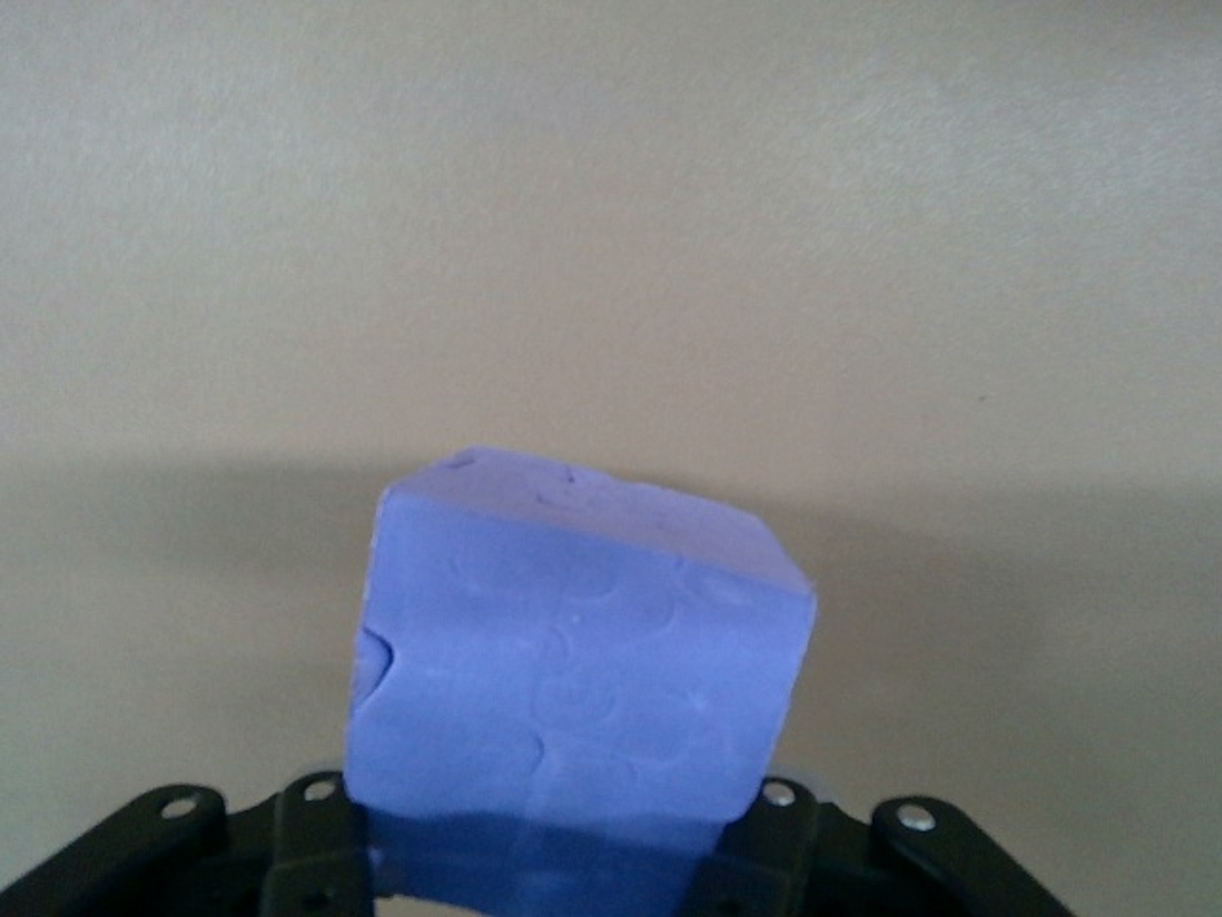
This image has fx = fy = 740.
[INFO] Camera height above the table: 193 mm
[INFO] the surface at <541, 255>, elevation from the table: 0 mm
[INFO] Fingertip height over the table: 45 mm
